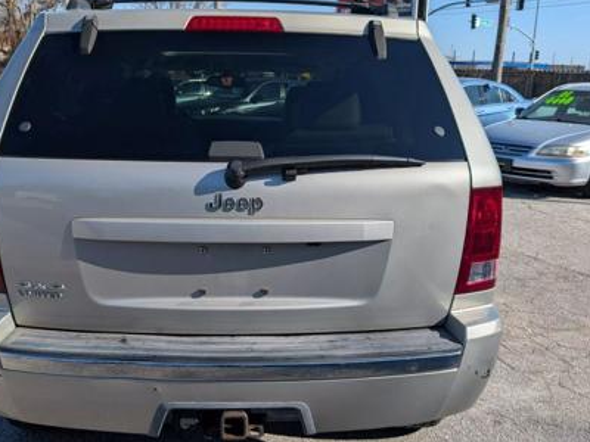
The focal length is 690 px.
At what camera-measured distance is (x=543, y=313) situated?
211 inches

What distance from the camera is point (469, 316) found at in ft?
8.93

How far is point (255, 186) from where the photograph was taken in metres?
2.43

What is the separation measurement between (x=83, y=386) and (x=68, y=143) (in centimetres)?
87

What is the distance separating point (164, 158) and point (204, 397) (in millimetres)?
852

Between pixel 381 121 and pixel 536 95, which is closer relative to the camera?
pixel 381 121

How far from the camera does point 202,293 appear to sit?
2.51 meters

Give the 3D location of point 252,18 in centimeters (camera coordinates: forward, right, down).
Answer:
(276, -17, -81)

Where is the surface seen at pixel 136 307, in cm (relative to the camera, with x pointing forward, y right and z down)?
(249, -58, 32)

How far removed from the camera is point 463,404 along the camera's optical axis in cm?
267

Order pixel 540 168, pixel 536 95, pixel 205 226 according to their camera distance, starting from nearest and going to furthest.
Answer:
pixel 205 226 < pixel 540 168 < pixel 536 95

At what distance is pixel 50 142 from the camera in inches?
96.9

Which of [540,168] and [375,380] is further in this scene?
[540,168]

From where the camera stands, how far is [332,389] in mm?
2426

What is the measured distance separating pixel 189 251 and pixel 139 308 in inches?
11.2

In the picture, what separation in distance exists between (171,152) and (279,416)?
3.33 ft

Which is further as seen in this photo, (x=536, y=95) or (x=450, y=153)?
(x=536, y=95)

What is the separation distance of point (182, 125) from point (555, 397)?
2693 mm

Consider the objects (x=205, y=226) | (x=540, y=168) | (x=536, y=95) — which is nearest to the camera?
(x=205, y=226)

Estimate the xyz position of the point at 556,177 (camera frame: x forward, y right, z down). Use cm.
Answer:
(996, 363, -60)

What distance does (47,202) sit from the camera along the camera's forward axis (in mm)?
2368

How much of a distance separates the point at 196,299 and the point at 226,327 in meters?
0.15

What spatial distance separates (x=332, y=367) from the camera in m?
2.42
